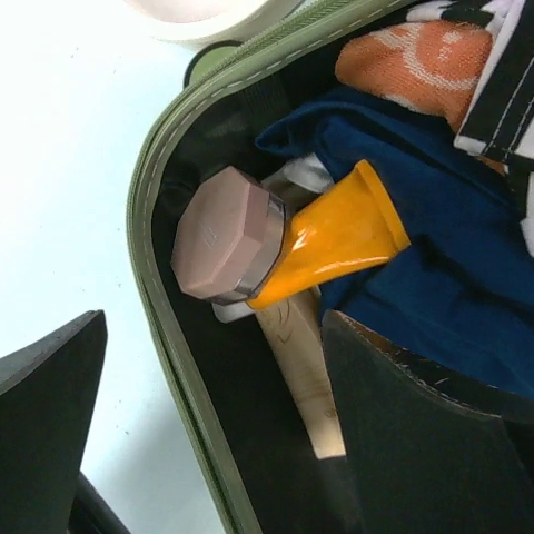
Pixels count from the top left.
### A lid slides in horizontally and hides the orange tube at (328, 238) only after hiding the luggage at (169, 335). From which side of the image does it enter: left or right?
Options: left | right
left

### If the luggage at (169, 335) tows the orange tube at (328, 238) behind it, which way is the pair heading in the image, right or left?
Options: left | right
left

